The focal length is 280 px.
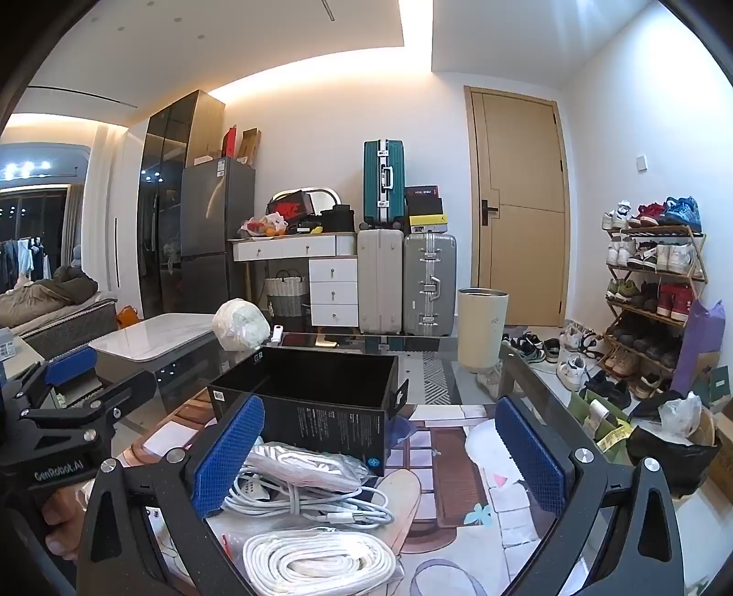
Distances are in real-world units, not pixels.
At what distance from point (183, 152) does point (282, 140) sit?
36.77 inches

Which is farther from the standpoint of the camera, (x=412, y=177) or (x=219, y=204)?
(x=412, y=177)

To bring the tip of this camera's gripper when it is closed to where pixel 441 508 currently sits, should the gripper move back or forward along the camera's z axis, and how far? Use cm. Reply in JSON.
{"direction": "forward", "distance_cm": 4.9}

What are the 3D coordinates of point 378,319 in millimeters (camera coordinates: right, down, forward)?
(-10, 11, 1843)

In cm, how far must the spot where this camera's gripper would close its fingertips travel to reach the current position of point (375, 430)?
8.7

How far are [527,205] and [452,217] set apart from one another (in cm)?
65.6

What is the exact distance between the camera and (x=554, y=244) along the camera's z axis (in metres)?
1.989

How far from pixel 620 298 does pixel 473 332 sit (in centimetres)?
135.1

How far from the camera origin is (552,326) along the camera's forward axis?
216.2 cm

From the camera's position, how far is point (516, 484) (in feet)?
0.629

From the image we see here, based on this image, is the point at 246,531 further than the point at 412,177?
No

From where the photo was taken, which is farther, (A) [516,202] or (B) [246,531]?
(A) [516,202]

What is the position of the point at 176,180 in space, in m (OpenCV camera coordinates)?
(-1.783, -1.202, 1.763)

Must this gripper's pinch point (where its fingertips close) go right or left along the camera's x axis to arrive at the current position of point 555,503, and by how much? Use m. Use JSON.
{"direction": "right", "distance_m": 0.046}

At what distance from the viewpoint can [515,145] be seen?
5.990 ft

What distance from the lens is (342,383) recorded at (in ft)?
1.011

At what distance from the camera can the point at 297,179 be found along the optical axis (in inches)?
82.37

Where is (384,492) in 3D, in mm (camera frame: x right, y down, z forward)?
(4, 142, 199)

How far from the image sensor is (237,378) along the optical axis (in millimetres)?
276

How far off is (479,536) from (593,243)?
7.669 ft

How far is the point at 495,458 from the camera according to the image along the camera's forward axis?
229 millimetres

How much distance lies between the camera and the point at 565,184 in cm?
182.9

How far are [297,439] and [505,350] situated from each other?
1.432 ft

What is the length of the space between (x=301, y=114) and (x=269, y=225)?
115.1 centimetres

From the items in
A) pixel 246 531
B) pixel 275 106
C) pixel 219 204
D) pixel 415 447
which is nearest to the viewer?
pixel 246 531

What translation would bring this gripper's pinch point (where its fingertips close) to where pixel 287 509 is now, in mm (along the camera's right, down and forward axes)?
(-64, 92, 20)

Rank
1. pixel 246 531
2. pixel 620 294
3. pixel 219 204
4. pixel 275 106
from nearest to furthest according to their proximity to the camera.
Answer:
pixel 246 531 < pixel 620 294 < pixel 219 204 < pixel 275 106
